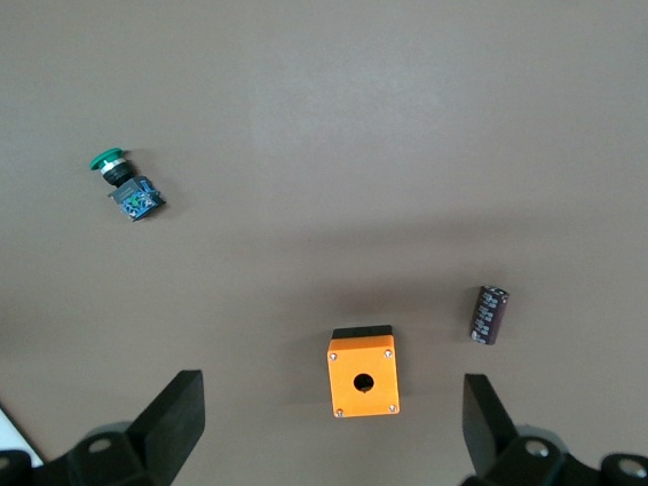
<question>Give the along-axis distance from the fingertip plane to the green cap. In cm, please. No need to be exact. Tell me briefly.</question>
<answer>33 cm along the approach axis.</answer>
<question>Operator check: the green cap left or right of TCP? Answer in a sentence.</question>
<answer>I'm going with left.</answer>
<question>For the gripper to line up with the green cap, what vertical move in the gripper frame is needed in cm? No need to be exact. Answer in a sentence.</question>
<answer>Nudge it 10 cm up.</answer>
